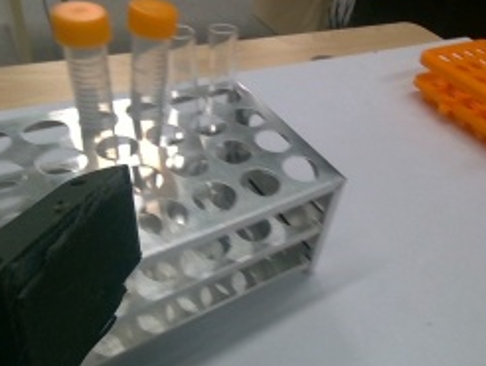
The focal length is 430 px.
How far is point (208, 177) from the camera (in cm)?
18.9
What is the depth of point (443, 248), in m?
0.292
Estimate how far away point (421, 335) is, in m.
0.236
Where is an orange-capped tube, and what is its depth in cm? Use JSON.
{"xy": [80, 18], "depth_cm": 16.5}
